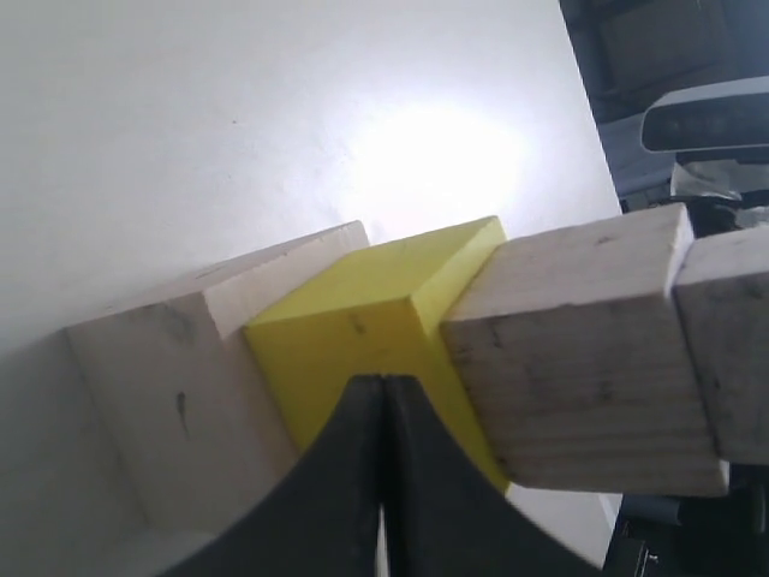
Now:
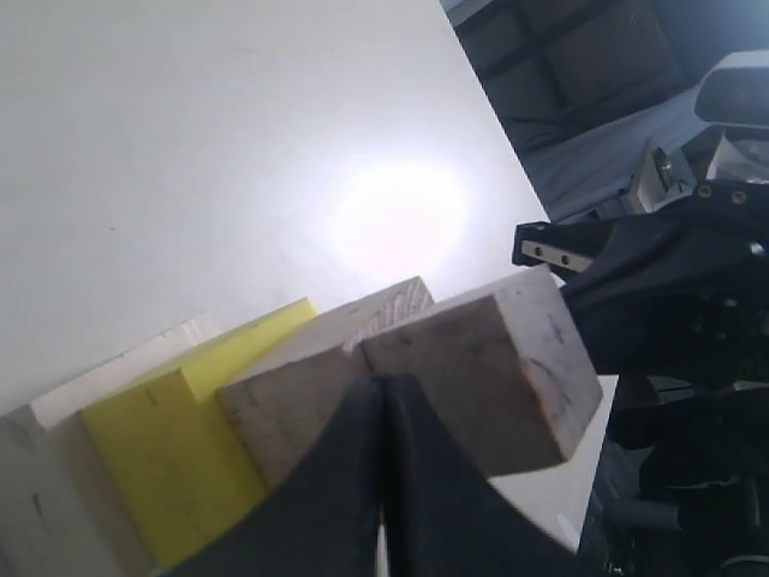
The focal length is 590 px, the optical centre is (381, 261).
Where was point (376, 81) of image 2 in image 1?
[478, 23]
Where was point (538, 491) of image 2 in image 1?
hidden
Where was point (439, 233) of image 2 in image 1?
[521, 195]
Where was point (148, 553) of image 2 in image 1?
hidden
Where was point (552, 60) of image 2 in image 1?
[605, 38]
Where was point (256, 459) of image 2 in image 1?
[480, 408]
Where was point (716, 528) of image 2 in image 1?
[718, 529]
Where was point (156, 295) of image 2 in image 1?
[270, 214]
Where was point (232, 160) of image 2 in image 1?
[345, 83]
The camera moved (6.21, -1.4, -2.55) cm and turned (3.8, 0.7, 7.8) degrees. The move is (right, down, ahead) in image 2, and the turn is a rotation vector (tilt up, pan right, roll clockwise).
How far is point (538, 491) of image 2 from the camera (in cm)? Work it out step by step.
In image 1: hidden, so can't triangulate
Depth ~ 58.3 cm
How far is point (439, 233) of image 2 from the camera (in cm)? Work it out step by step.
In image 1: (521, 195)
Lens distortion: small
Corrected for the turn = (521, 195) rotated by (-3.8, -0.7, -7.8) degrees = (505, 217)
Disparity in x = 505 - 439 = 66 px
Pixels from centre = 505 - 381 = 124 px
Depth = (focal length * move right - pixels from centre * move ahead) / disparity = (590 * 6.21 - 124 * (-2.55)) / 66 = (3663.9 - (-316.2)) / 66 = 3980.1 / 66 = 60.3 cm
